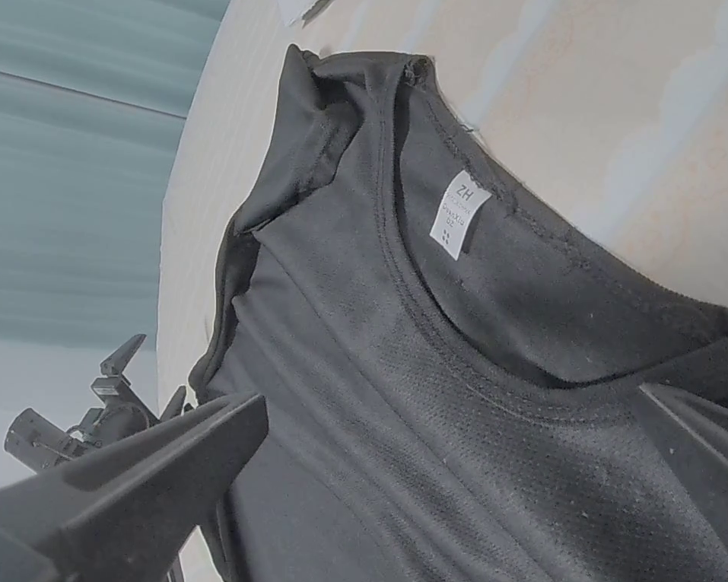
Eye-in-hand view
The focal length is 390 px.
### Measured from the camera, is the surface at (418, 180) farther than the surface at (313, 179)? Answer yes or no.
no

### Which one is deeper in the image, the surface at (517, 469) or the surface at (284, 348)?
surface at (284, 348)

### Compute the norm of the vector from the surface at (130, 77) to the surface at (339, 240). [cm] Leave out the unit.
157.6

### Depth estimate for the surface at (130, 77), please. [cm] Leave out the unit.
127.6

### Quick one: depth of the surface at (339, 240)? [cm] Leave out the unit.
21.6

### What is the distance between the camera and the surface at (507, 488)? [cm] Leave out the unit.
12.9

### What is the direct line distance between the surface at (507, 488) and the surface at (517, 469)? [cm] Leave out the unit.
0.9

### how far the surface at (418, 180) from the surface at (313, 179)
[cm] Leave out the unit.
9.2

